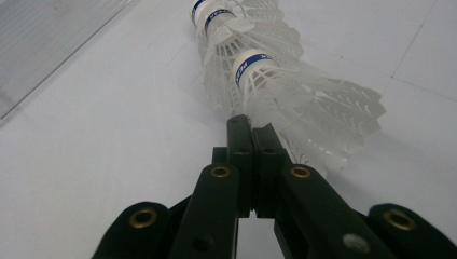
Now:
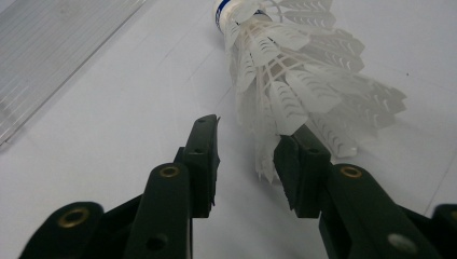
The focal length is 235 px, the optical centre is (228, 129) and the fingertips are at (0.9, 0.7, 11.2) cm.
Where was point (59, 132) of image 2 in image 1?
[53, 109]
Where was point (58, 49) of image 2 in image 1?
[52, 39]
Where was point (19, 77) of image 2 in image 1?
[14, 63]
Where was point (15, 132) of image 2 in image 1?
[11, 110]
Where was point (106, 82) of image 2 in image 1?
[95, 67]
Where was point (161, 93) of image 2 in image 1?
[144, 76]
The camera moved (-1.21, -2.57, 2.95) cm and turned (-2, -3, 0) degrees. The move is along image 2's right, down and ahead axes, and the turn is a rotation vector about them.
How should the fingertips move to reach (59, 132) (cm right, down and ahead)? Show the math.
In image 1: (53, 109)
Lens distortion: small
Without the rotation = (53, 109) rotated by (2, 3, 0) degrees = (71, 102)
Disparity in y = 102 - 132 = -30 px
Pixels from centre = 102 - 129 = -27 px
Depth = (focal length · move down - pixels from centre · move ahead) / disparity = (235 · (-2.57) - (-27) · 2.95) / (-30) = (-603.95 - (-79.65)) / (-30) = -524.3 / (-30) = 17.5 cm
Right of the camera = (x - centre x) · depth / focal length = (59 - 228) · 17.5 / 235 = -12.6 cm
Down from the camera = (y - centre y) · depth / focal length = (132 - 129) · 17.5 / 235 = 0.2 cm
Offset = (right, down, depth) - fingertips = (-12.6, 0.2, 17.5) - (0.9, 0.7, 11.2) = (-13.5, -0.5, 6.3) cm
If I closed now, would that point be between the fingertips? no
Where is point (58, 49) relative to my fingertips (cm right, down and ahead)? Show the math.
In image 1: (52, 39)
Lens distortion: small
Without the rotation = (52, 39) rotated by (2, 3, 0) degrees = (68, 33)
Disparity in y = 33 - 49 = -16 px
Pixels from centre = 33 - 129 = -96 px
Depth = (focal length · move down - pixels from centre · move ahead) / disparity = (235 · (-2.57) - (-96) · 2.95) / (-16) = (-603.95 - (-283.2)) / (-16) = -320.75 / (-16) = 20.0 cm
Right of the camera ≈ -14.6 cm
Down from the camera ≈ -6.9 cm
Offset = (right, down, depth) - fingertips = (-14.6, -6.9, 20.0) - (0.9, 0.7, 11.2) = (-15.5, -7.6, 8.8) cm
If I closed now, would that point be between the fingertips? no
